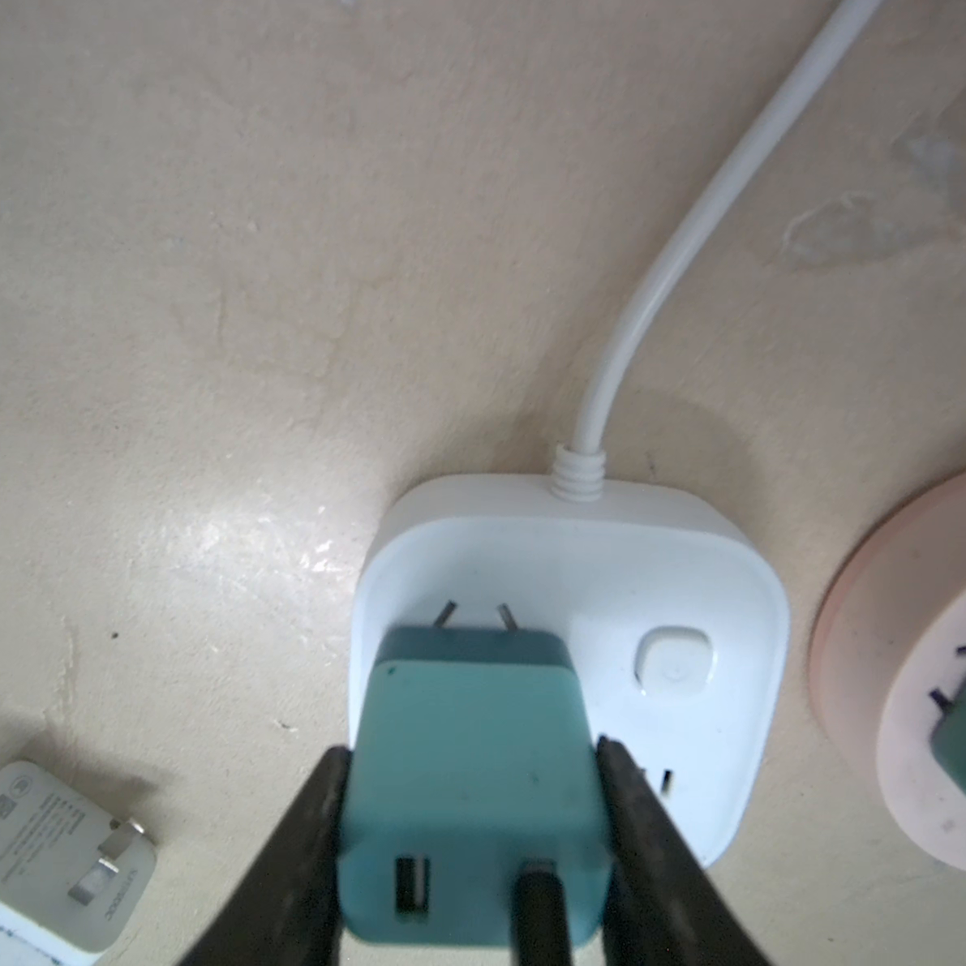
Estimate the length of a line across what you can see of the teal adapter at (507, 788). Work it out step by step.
True span ≈ 3.8 cm
Opposite edges: (347, 782), (602, 792)
Apparent span = √((602 − 347)² + (792 − 782)²) = 255 px
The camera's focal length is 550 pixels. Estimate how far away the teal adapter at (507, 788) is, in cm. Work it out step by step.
Depth = focal length × true span / apparent span = 550 × 3.8 / 255 = 8.2 cm
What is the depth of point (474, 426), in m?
0.135
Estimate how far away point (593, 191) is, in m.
0.119
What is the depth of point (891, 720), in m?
0.127
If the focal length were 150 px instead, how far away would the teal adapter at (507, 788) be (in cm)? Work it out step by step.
Depth = focal length × true span / apparent span = 150 × 3.8 / 255 = 2.2 cm
